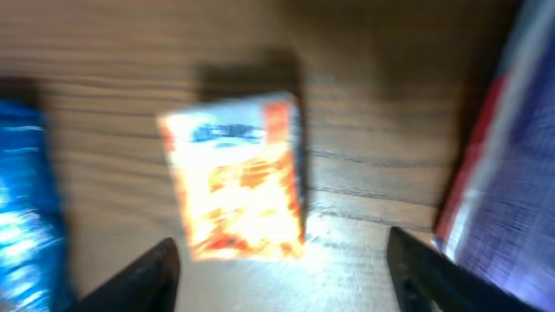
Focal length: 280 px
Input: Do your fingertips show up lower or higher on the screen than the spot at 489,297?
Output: higher
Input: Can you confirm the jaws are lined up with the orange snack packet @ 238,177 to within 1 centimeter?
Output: no
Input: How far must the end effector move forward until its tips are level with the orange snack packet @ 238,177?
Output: approximately 2.7 centimeters
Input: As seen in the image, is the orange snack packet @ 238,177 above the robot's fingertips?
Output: yes
